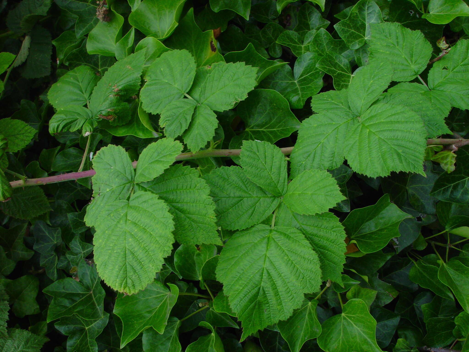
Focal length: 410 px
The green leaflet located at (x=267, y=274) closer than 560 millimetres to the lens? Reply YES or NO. YES
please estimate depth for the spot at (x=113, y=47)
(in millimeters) roughly 364 millimetres
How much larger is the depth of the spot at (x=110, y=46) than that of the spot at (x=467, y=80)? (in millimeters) roughly 80 millimetres
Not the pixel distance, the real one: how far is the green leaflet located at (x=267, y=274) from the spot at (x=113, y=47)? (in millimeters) roughly 243 millimetres
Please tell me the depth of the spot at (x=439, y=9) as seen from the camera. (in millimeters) roughly 312 millimetres
